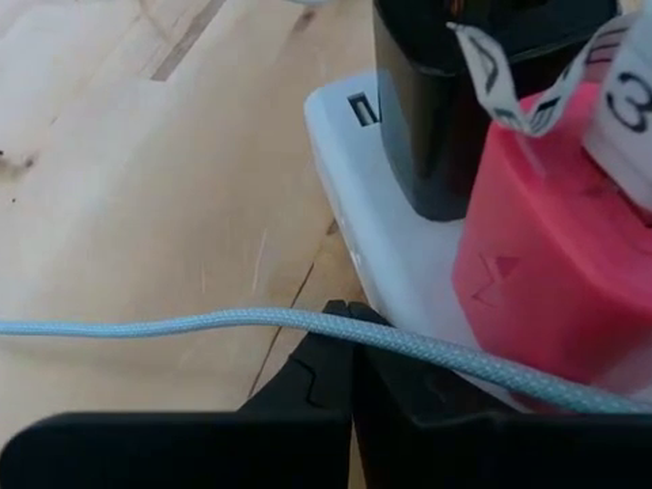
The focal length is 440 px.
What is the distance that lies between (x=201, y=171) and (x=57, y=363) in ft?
0.283

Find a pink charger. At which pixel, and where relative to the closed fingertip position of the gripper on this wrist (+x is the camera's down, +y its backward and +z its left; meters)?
(575, 258), offset (-0.018, 0.043, -0.031)

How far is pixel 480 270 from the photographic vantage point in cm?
9.5

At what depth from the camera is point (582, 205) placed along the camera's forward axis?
0.227ft

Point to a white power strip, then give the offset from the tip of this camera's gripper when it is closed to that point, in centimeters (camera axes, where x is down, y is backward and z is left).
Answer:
(412, 258), offset (-1.6, -0.6, -1.7)

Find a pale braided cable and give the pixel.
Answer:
[323,318]

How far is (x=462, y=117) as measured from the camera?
0.306ft

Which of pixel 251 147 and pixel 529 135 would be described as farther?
pixel 251 147

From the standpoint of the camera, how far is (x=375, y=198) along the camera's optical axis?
128 millimetres

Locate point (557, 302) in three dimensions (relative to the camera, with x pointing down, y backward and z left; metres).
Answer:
(0.009, -0.072, -0.037)

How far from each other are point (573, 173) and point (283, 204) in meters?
0.106

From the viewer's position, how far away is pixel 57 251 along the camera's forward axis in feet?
0.540

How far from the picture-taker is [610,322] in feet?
0.215

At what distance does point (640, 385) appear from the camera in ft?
0.284

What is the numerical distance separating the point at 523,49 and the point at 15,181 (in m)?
0.203

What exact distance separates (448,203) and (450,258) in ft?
0.047

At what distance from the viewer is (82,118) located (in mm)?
203

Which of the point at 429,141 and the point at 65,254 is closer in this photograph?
the point at 429,141

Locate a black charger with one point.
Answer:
[466, 95]

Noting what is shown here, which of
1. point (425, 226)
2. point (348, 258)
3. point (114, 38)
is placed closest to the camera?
point (425, 226)

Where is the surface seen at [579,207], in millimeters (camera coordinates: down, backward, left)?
(-6, -69, -39)
